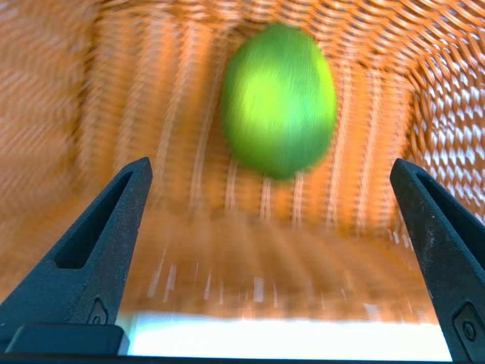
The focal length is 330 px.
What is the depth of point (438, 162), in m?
0.22
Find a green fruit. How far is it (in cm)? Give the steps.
Pixel: (278, 92)
Opposite edges: (278, 23), (278, 178)
Span in the image = 178 − 23 = 155 px
Physical span ≈ 8.8 cm
Distance = focal length × physical span ÷ span in the image = 330 × 8.8 ÷ 155 = 18.7 cm
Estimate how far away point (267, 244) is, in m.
0.20
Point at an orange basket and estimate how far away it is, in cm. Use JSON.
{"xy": [67, 86], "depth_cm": 19.1}
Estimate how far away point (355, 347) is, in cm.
24.3
